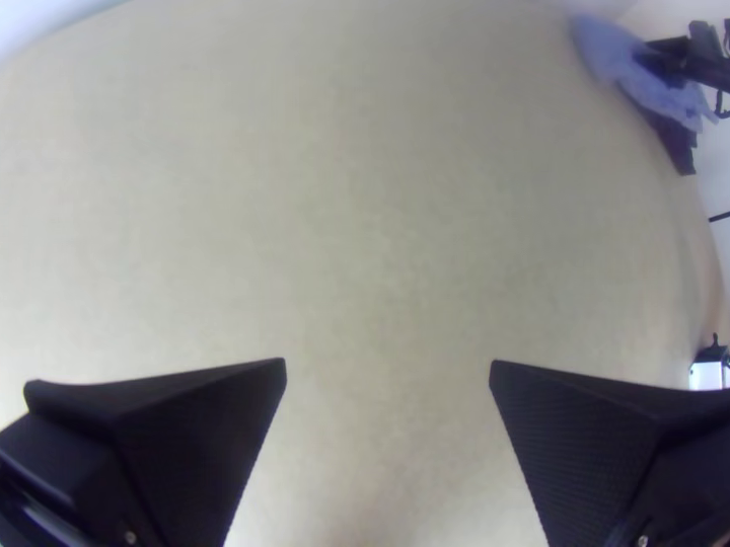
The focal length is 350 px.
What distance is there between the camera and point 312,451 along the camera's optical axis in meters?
0.21

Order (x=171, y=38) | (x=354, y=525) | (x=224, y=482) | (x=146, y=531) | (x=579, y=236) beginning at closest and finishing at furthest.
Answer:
1. (x=146, y=531)
2. (x=224, y=482)
3. (x=354, y=525)
4. (x=171, y=38)
5. (x=579, y=236)

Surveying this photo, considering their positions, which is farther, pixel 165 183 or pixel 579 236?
pixel 579 236

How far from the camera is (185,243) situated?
216mm

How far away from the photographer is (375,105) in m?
0.28

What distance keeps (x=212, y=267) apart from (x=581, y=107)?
47.3 centimetres

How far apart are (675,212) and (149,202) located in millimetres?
701

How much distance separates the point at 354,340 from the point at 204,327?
102 mm

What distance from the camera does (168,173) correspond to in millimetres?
220

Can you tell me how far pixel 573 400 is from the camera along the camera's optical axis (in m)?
0.06

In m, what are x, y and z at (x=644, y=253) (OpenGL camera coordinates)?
(0.362, 0.028, -0.349)

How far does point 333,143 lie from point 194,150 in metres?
0.11

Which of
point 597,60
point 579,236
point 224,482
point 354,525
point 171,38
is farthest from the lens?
point 597,60

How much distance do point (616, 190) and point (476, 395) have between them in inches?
12.85

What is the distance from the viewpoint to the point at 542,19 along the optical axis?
401mm

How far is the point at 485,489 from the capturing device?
0.776ft

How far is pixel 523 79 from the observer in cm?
34.1

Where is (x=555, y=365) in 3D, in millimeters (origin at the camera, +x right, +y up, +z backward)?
(171, -83, -275)

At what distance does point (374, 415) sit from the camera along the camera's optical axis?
22.7 centimetres

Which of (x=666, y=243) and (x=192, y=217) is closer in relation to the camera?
(x=192, y=217)

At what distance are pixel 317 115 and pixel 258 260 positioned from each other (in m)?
0.13

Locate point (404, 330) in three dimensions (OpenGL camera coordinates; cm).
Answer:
(2.7, -4.1, -24.5)

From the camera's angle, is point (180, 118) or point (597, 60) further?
point (597, 60)
